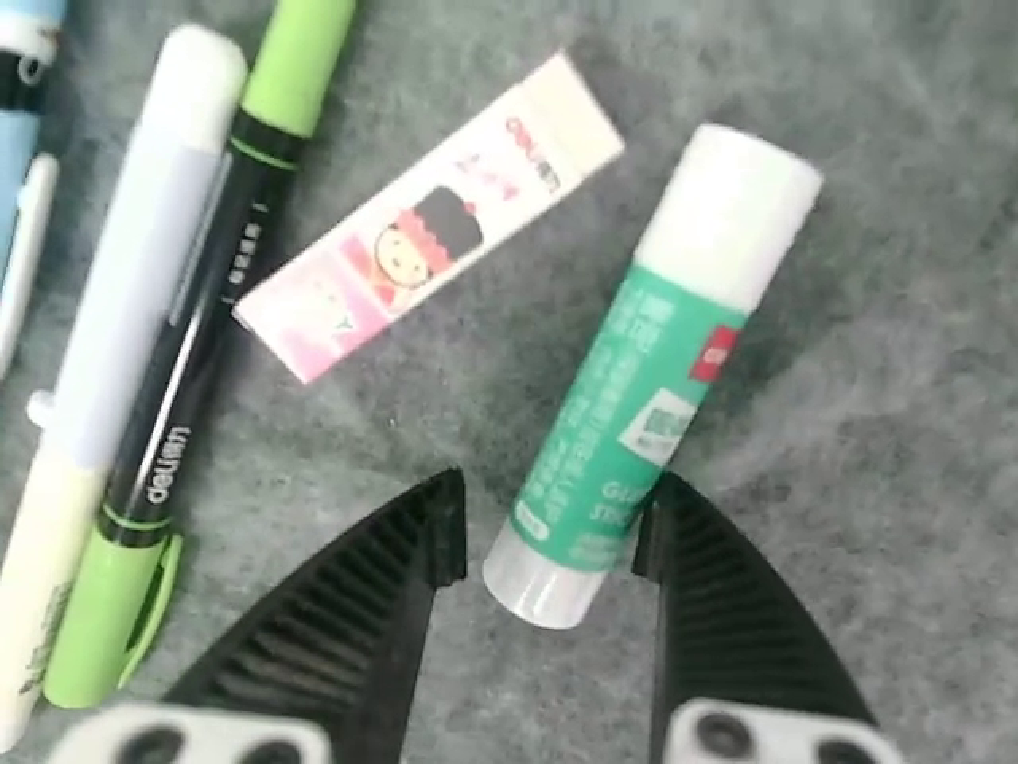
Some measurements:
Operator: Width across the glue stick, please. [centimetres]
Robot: 1.9 centimetres
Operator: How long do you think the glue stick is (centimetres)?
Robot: 8.1 centimetres
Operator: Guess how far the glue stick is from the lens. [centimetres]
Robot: 10.5 centimetres
